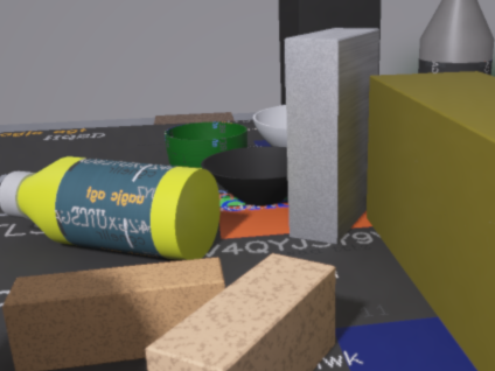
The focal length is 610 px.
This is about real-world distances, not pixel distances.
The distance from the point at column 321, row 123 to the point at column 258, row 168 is 5 in.
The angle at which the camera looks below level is 18 deg.
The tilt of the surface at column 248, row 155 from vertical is 40 deg.
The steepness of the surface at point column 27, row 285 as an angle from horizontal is 0 deg.
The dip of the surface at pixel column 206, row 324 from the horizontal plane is 0 deg.
